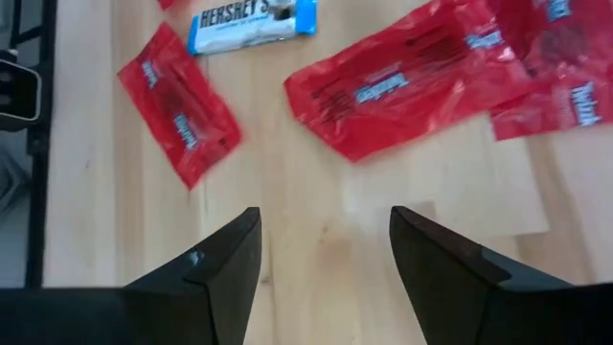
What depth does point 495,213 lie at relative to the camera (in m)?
0.140

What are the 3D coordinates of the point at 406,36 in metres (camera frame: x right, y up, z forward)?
(0.053, 0.069, 0.162)

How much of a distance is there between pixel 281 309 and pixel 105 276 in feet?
0.426

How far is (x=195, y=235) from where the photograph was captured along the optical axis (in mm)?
191

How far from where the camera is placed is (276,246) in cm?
17.3

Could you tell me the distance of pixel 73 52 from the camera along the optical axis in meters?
0.257

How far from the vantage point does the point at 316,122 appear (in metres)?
0.173

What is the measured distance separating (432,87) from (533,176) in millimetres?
60

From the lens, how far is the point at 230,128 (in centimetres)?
19.2

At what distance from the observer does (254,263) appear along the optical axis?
0.287 ft

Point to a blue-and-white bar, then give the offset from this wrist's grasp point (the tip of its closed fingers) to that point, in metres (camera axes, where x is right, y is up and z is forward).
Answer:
[250,27], offset (-0.044, 0.105, 0.079)

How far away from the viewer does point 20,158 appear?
25.6cm

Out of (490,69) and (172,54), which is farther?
(172,54)

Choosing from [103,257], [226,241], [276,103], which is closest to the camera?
[226,241]

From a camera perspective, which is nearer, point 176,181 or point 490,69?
point 490,69

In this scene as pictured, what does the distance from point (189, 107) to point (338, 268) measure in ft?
0.446

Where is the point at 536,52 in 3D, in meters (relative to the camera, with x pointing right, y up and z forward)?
(0.105, 0.053, 0.140)

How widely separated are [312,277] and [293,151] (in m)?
0.069
